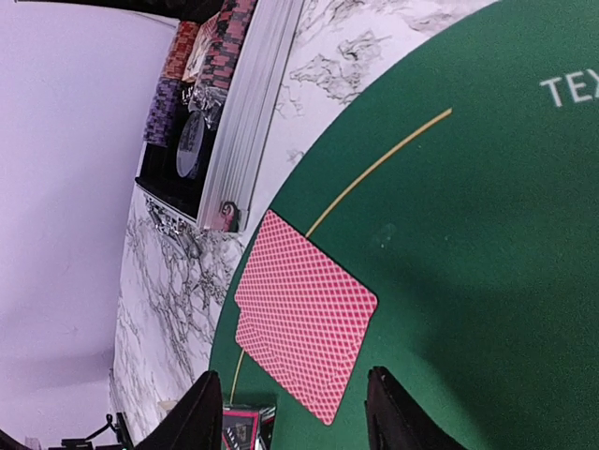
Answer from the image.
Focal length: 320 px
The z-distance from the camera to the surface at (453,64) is 0.10 m.
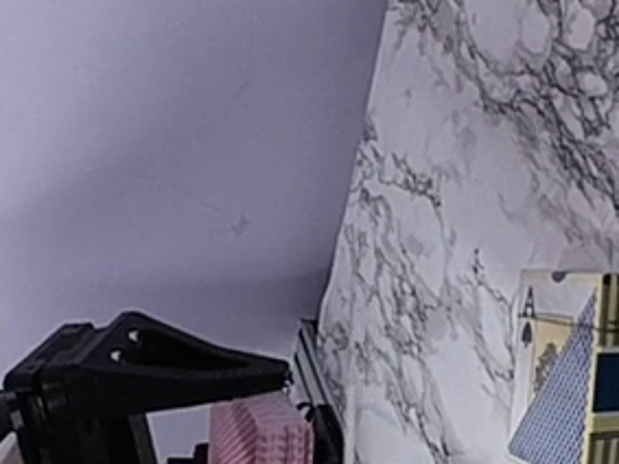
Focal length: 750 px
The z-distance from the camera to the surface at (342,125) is 0.70 m.
